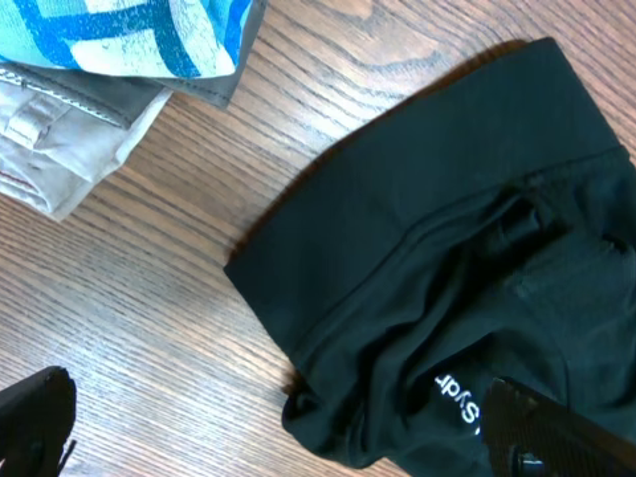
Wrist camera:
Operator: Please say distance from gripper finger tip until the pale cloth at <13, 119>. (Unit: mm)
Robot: 134 mm.
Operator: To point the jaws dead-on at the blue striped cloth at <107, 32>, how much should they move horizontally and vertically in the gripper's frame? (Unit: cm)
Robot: Left 4.4 cm and up 7.2 cm.
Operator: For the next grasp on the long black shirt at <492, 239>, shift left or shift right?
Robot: Right.
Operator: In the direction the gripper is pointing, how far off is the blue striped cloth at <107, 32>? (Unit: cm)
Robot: 5.3 cm.
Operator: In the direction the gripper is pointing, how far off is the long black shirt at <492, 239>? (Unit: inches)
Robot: 4.5 in.
